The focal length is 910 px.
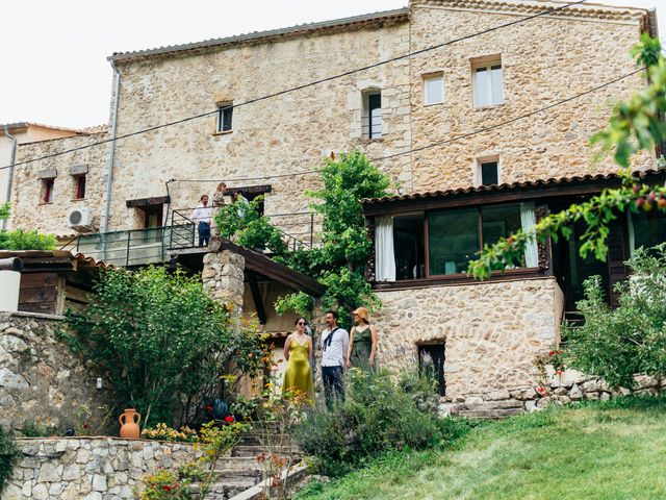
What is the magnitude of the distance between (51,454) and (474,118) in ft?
39.2

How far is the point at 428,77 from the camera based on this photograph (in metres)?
20.1

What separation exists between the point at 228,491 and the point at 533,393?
14.4ft

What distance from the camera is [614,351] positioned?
36.2 feet

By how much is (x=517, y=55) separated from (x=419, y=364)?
24.9ft

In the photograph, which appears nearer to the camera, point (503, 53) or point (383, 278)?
point (383, 278)

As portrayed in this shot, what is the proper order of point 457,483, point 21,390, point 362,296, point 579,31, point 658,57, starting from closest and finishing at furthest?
point 658,57 → point 457,483 → point 21,390 → point 362,296 → point 579,31

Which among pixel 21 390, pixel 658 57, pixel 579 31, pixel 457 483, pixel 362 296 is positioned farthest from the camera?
pixel 579 31

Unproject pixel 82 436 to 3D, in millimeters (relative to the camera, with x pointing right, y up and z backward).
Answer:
(-2967, -2214, -10812)

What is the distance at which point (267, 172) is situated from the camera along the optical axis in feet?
68.1

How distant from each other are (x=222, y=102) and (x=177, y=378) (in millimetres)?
10740

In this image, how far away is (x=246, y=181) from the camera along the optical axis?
20906mm

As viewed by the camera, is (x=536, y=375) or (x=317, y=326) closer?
(x=536, y=375)

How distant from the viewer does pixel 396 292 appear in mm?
15797

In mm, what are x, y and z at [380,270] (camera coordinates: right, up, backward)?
(837, -359, -16125)

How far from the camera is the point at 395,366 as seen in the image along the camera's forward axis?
49.1ft

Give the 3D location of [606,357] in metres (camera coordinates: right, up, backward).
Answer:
(3.32, -1.31, -11.09)

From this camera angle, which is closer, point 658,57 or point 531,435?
point 658,57

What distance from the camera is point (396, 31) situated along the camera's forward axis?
2045 cm

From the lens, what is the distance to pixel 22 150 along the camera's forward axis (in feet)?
79.8

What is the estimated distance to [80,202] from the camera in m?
22.8

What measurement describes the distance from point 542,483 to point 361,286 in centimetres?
765

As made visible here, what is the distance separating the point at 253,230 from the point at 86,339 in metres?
5.56
